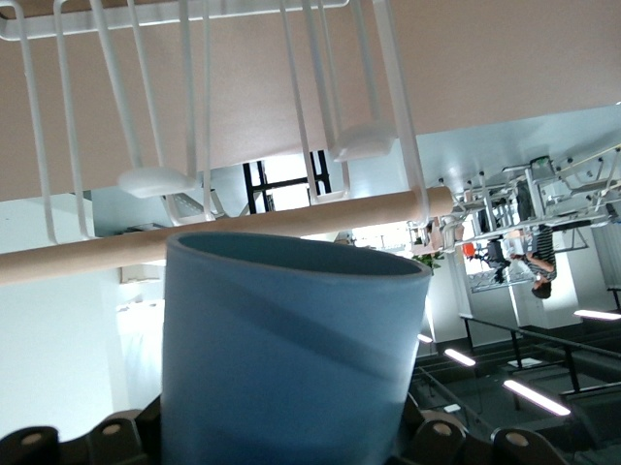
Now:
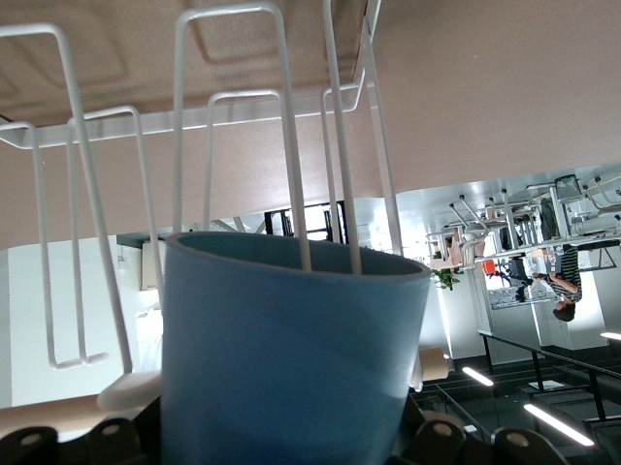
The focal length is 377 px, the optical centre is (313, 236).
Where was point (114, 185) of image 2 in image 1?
[100, 113]
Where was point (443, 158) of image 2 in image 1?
[429, 92]
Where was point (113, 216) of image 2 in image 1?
[98, 160]
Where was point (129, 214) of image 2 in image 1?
[115, 159]
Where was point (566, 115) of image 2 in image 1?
[547, 37]
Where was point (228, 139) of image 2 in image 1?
[219, 51]
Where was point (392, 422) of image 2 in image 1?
on the gripper
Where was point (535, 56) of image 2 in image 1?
out of view
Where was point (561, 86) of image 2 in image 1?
out of view
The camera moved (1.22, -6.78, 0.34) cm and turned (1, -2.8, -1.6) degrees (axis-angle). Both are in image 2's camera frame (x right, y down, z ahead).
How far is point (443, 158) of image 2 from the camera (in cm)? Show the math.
In image 1: (429, 92)
Lens distortion: small
Without the rotation = (429, 92) rotated by (-1, 2.8, 1.6) degrees = (453, 101)
Disparity in y = 101 - 158 = -57 px
Pixels from centre = 101 - 236 = -135 px
Depth = (focal length × move down - pixels from centre × move ahead) / disparity = (377 × (-6.78) - (-135) × 0.34) / (-57) = (-2556.06 - (-45.9)) / (-57) = -2510.16 / (-57) = 44.0 cm
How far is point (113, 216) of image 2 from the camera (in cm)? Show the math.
In image 1: (98, 160)
Lens distortion: small
Without the rotation = (98, 160) rotated by (-1, 2.8, 1.6) degrees = (124, 163)
Disparity in y = 163 - 216 = -53 px
Pixels from centre = 163 - 236 = -73 px
Depth = (focal length × move down - pixels from centre × move ahead) / disparity = (377 × (-6.78) - (-73) × 0.34) / (-53) = (-2556.06 - (-24.82)) / (-53) = -2531.24 / (-53) = 47.8 cm
